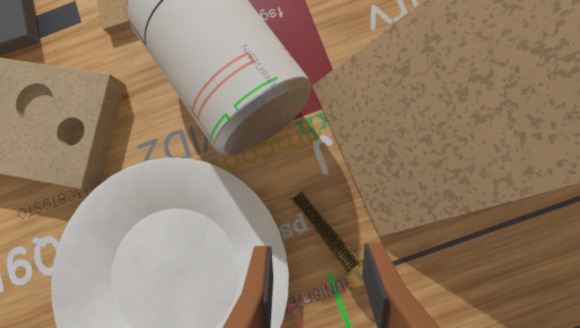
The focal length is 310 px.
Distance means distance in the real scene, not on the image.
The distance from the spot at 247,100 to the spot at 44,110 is 0.181m.
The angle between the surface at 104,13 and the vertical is 90 degrees.
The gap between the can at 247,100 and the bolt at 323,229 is 0.045m.
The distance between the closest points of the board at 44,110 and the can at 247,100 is 0.038m.
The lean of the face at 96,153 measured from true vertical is 0 degrees.
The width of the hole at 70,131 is 0.022m.
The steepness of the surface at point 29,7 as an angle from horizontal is 90 degrees.
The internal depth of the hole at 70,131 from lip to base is 0.014m.
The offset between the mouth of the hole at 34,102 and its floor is 0.005m.
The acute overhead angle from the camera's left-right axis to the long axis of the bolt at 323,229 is 52 degrees.
